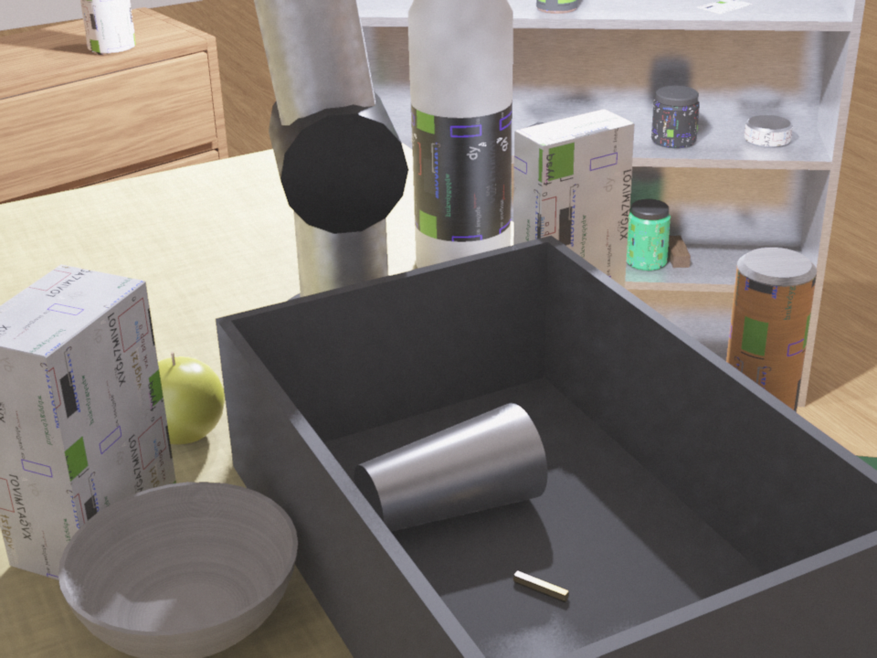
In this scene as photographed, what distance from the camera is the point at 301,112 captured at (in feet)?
2.938

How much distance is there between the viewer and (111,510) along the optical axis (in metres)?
0.776

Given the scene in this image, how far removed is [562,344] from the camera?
94.7cm

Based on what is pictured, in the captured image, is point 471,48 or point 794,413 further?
point 471,48

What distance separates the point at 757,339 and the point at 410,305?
0.241 metres

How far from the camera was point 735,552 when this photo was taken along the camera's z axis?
802mm

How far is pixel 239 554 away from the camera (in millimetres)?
790

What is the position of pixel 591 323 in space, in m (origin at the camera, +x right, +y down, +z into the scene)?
(0.109, -0.004, 0.900)

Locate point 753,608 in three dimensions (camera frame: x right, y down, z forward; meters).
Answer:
(0.149, 0.132, 0.601)

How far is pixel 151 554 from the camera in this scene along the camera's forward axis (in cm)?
79.0

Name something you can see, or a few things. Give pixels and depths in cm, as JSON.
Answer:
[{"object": "bowl", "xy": [179, 568], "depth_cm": 79.2}, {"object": "box", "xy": [76, 409], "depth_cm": 73.7}]

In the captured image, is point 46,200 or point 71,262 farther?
point 46,200

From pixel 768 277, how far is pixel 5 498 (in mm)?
510

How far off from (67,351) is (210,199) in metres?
0.603

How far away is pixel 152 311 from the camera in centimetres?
109.9

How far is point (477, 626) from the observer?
748 millimetres

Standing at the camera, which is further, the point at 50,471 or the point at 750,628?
the point at 50,471

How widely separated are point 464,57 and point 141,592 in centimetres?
50.3
